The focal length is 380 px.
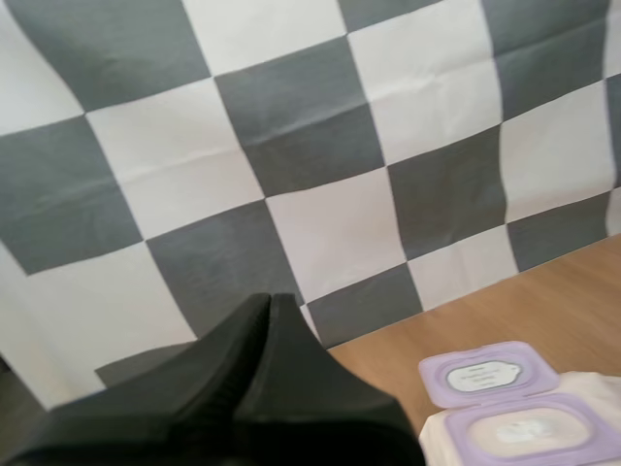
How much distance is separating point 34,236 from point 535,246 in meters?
0.660

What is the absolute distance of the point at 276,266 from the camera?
499 mm

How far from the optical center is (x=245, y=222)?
47.6 centimetres

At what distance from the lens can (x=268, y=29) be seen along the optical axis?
40.1 cm

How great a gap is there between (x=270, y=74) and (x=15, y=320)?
42.7 cm

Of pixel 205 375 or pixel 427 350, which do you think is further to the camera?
pixel 427 350

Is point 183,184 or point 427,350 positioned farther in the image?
point 427,350

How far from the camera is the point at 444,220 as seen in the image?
52.0 cm

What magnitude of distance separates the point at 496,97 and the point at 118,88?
1.410 ft

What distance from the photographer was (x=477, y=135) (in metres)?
0.467

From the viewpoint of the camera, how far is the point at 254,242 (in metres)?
0.485

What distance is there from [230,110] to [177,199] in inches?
4.85

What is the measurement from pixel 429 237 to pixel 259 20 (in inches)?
13.53

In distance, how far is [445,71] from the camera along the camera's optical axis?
0.436 metres

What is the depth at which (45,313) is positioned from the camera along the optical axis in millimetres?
464

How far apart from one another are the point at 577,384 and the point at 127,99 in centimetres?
50.5

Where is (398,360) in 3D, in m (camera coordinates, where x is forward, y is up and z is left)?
(0.477, -0.163, -0.102)

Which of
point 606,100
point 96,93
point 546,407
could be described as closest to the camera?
point 546,407

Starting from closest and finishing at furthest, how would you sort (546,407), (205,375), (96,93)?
(205,375) < (546,407) < (96,93)

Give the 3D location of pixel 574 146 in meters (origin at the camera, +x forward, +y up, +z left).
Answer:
(0.502, 0.115, -0.346)

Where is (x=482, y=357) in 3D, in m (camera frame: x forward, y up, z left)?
(0.364, -0.123, -0.161)

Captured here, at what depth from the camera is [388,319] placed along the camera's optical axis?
0.542 metres

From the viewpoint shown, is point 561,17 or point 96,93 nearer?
point 96,93
